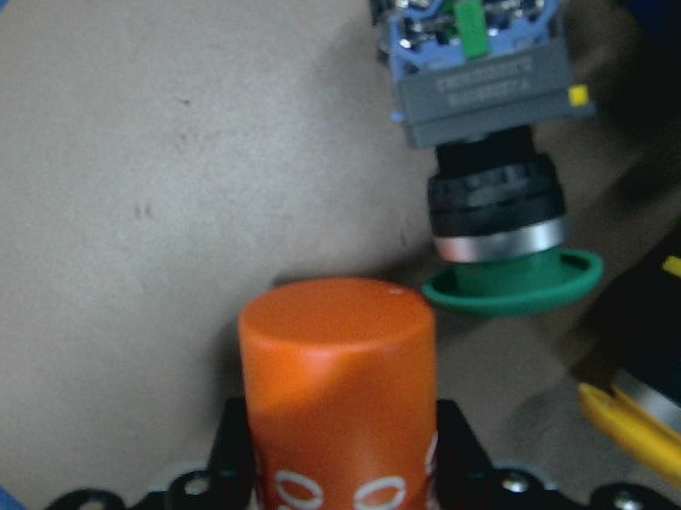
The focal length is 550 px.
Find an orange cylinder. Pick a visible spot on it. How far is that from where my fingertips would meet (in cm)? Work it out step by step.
Where the fingertips would meet: pixel (345, 424), depth: about 16.0 cm
Orange cylinder: pixel (338, 352), depth: about 11.5 cm
Forward = object depth - fingertip depth = 11.5 - 16.0 = -4.5 cm
Right of the fingertips: about -0.5 cm
Down from the fingertips: about -3.2 cm
Straight-line distance = sqrt(forward^2 + right^2 + down^2) = sqrt((-4.5)^2 + (-0.5)^2 + (-3.2)^2) = 5.5 cm
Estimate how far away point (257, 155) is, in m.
0.146
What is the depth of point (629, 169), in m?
0.138
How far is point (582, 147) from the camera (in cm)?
13.8
